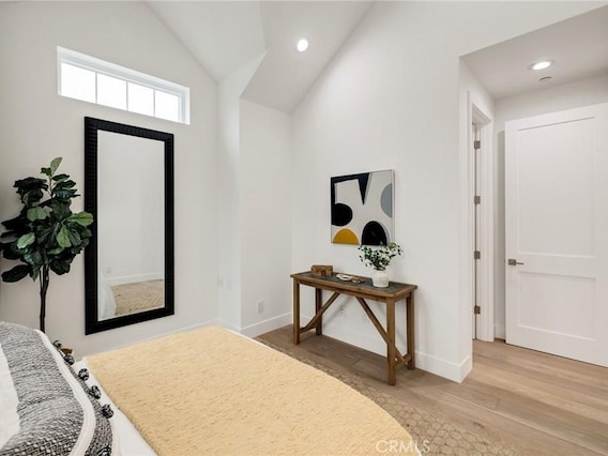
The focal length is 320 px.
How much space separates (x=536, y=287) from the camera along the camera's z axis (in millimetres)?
3091

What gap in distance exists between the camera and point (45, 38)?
2538mm

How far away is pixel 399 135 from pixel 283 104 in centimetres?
151

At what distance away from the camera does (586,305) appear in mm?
2841

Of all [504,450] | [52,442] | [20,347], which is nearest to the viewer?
[52,442]

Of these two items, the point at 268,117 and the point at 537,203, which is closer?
the point at 537,203

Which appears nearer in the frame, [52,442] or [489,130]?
[52,442]

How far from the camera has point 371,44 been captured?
121 inches

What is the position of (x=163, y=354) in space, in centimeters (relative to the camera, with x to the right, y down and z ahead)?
(-70, 63, 155)

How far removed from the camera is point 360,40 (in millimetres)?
3177

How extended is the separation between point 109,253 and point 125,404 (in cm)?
215

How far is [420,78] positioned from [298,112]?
152 cm

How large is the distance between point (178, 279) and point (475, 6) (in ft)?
11.9

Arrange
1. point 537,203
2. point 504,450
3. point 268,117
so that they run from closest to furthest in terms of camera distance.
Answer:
point 504,450 → point 537,203 → point 268,117

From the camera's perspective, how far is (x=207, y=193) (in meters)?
3.62

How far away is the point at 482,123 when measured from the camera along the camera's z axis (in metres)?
3.27

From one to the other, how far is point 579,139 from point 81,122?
4.39 m

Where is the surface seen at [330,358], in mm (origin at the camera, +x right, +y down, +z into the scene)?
(245, 1229, 2989)

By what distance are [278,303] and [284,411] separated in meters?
2.74

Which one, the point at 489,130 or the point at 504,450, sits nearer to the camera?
the point at 504,450

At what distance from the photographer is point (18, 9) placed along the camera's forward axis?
2.41 meters

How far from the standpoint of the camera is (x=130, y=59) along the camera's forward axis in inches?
119

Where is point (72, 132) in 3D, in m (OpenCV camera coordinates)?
(-1.99, -0.82, 2.68)
